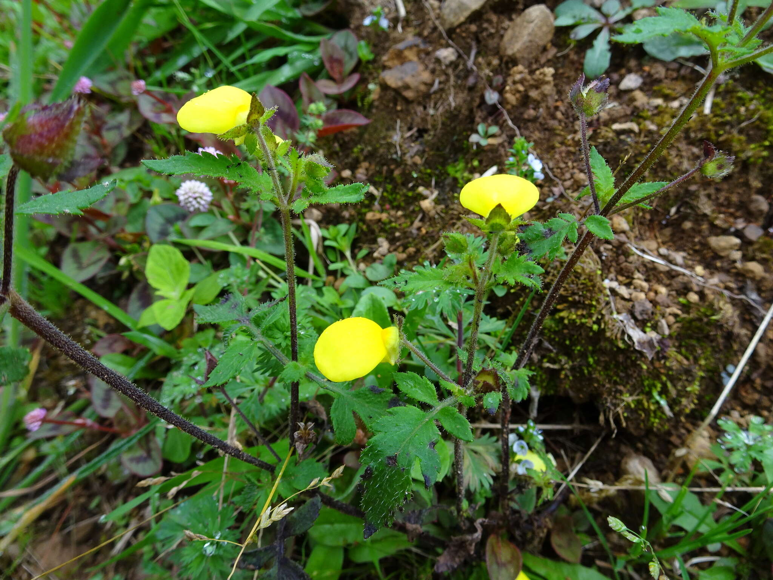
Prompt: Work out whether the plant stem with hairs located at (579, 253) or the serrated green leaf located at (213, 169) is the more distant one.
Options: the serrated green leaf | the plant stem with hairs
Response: the plant stem with hairs

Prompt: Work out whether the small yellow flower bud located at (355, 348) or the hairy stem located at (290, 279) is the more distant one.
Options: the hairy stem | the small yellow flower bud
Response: the hairy stem

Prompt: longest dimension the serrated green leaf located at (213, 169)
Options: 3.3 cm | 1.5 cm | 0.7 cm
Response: 3.3 cm

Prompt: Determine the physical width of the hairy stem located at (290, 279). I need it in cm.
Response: 0.2 cm

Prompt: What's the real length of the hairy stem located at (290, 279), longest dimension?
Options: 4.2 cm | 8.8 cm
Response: 8.8 cm

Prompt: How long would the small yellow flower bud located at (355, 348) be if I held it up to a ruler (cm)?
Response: 2.2 cm

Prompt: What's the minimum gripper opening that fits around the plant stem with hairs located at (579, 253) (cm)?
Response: 0.3 cm

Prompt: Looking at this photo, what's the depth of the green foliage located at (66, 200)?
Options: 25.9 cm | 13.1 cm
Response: 13.1 cm

